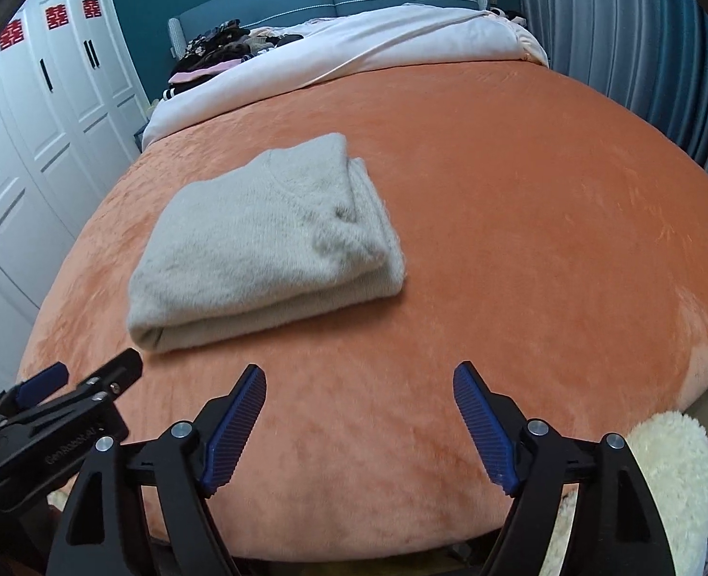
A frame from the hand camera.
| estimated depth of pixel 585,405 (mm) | 151 |
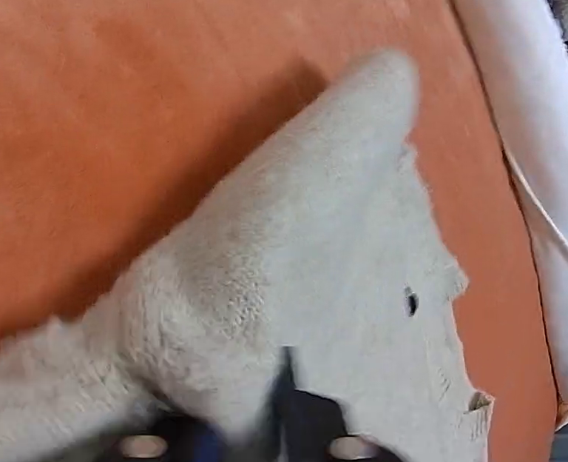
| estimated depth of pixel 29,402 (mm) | 80 |
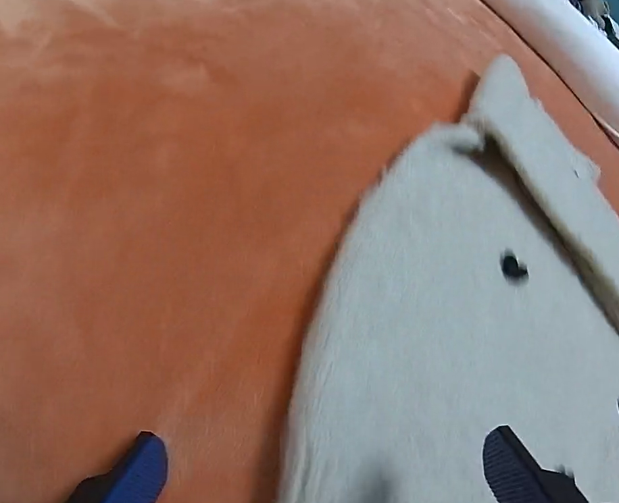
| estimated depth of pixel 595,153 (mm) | 561 |
